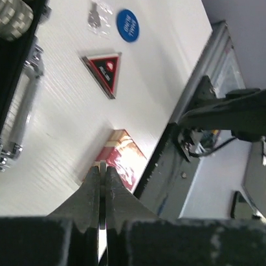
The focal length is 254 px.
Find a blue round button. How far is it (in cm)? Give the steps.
Position in the image: (127, 24)
Endpoints: (122, 10), (133, 41)
Apparent size = √((133 - 122)² + (41 - 10)²) = 33 px
Real size ≈ 4.7 cm
Depth = focal length · real size / apparent size = 254 · 4.7 / 33 = 36.2 cm
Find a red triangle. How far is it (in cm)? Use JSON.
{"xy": [105, 72], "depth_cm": 33.9}
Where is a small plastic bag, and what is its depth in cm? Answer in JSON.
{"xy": [99, 14], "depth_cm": 34.2}
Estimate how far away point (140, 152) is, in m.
0.368
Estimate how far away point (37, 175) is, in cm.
27.3
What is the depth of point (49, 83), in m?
0.286
